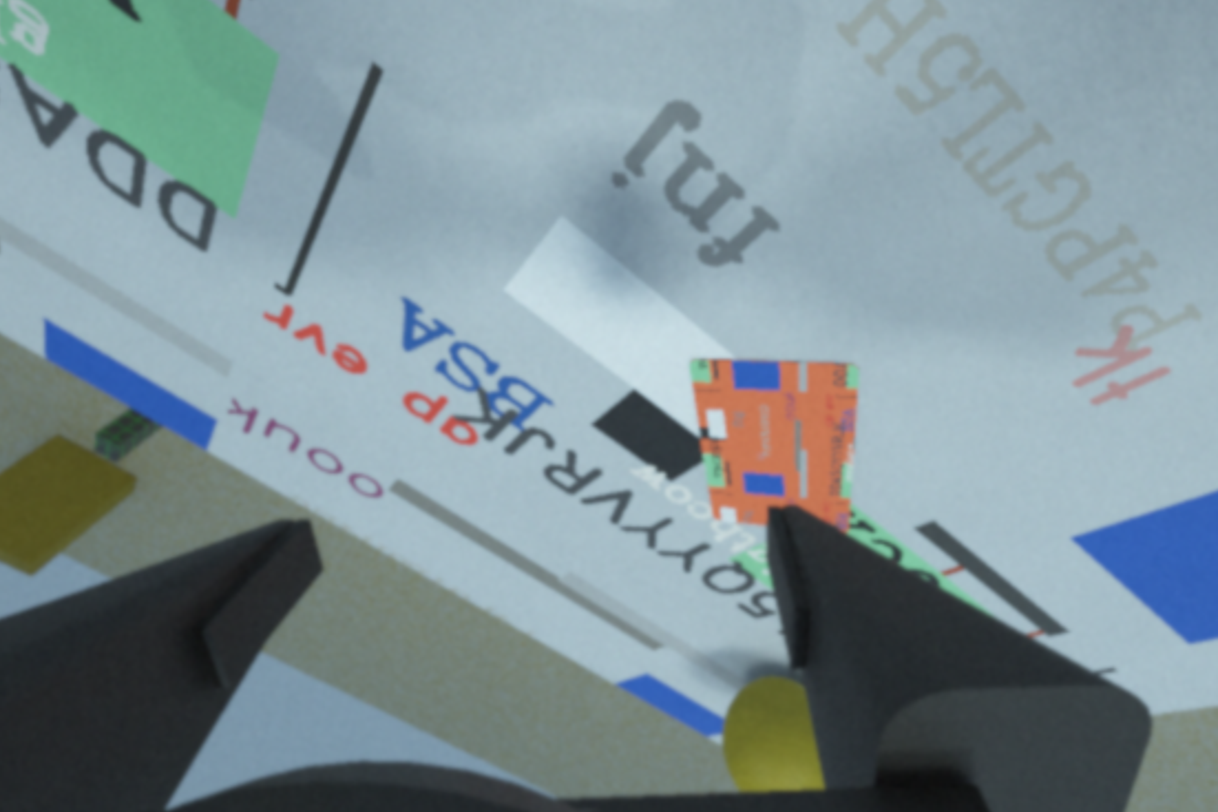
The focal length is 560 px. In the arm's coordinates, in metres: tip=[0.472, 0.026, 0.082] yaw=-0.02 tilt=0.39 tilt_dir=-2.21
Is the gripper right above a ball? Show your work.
Ball: at (770, 737)
Where the gripper would land: (655, 293)
Gap right in the image ≈ 0.056 m
Gap up in the image ≈ -0.220 m
Image right, in the arm's axes = (cos(yaw), sin(yaw)) = (cos(-0.02), sin(-0.02)) = (1.000, -0.020)
Image up, in the arm's axes = (-sin(yaw), cos(yaw)) = (0.020, 1.000)
Move = gap right · image right + gap up · image up = 0.056 · (1.000, -0.020) + (-0.220) · (0.020, 1.000) = (0.052, -0.221) m
Goal = tip + move = (0.472, 0.026) + (0.052, -0.221) = (0.524, -0.195) m
Distance to move = √(0.052² + (-0.221)²) = 0.227 m
Lined up (within 0.02 m)? 0.227 ≥ 0.02, so no
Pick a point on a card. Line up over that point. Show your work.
Card: at (777, 436)
Where the gripper would land: (655, 293)
Gap right in the image ≈ 0.042 m
Gap up in the image ≈ -0.054 m
Image right, in the arm's axes = (cos(yaw), sin(yaw)) = (cos(-0.02), sin(-0.02)) = (1.000, -0.020)
Image up, in the arm's axes = (-sin(yaw), cos(yaw)) = (0.020, 1.000)
Move = gap right · image right + gap up · image up = 0.042 · (1.000, -0.020) + (-0.054) · (0.020, 1.000) = (0.041, -0.055) m
Goal = tip + move = (0.472, 0.026) + (0.041, -0.055) = (0.513, -0.029) m
Distance to move = √(0.041² + (-0.055)²) = 0.069 m
Already lined up (within 0.02 m)? 0.069 ≥ 0.02, so no
